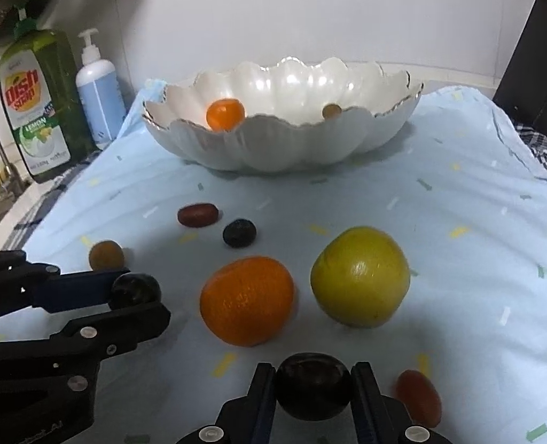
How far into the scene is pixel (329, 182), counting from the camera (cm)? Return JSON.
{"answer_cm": 26.9}
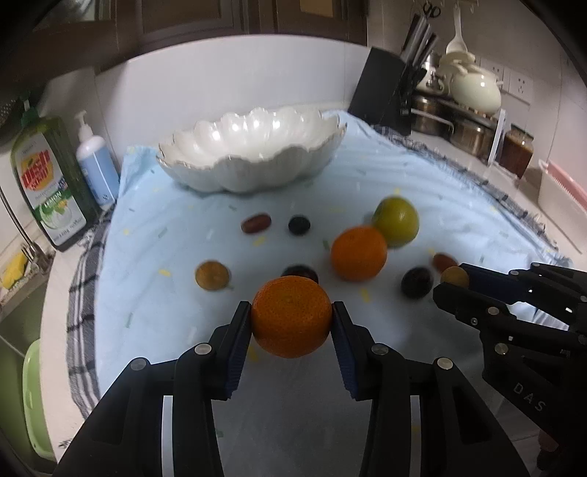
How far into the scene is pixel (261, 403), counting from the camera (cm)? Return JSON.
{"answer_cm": 11.6}
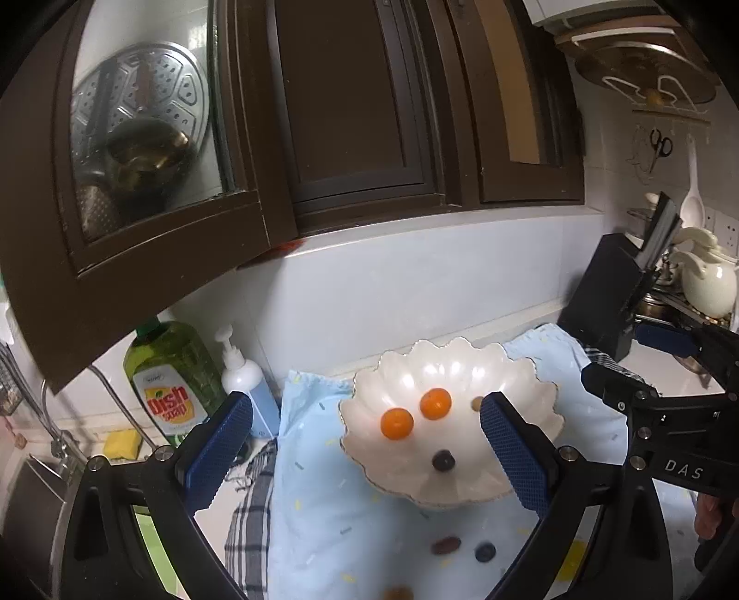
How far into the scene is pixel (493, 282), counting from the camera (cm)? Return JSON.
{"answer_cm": 45.7}
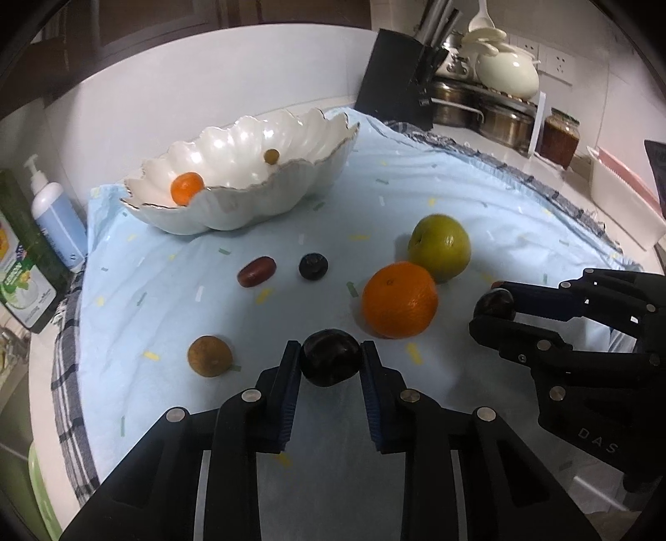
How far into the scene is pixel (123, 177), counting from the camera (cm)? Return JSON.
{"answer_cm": 27.2}
